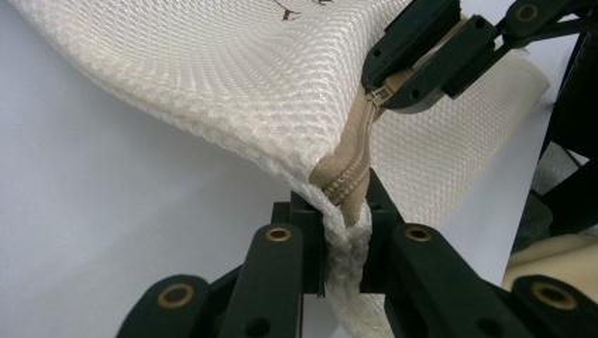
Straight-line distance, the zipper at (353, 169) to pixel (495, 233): 140 mm.
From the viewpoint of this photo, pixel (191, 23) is 155 mm away.
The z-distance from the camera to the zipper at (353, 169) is 73 mm.
